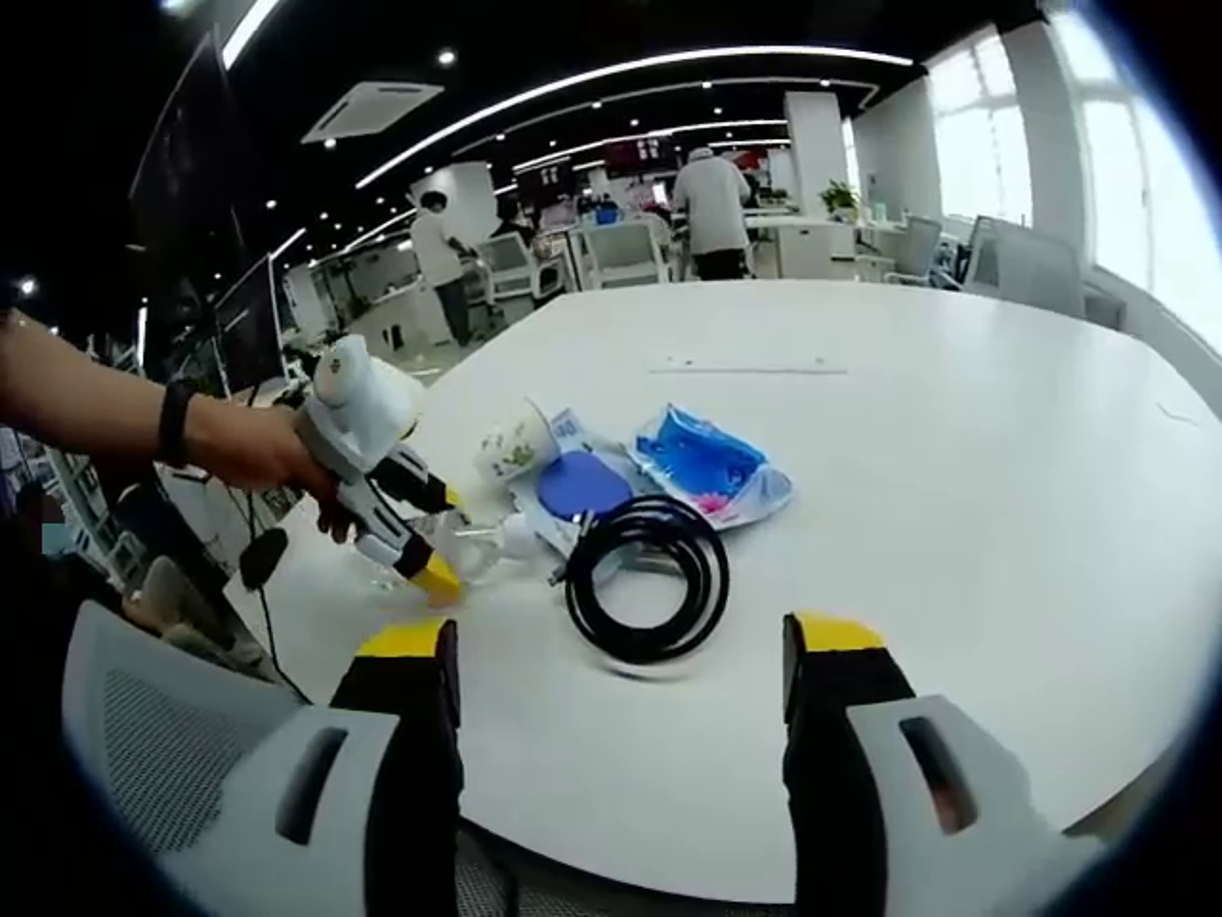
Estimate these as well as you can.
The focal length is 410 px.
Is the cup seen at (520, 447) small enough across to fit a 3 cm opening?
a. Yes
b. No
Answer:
b. No
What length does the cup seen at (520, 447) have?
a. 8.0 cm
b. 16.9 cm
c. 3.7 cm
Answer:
a. 8.0 cm
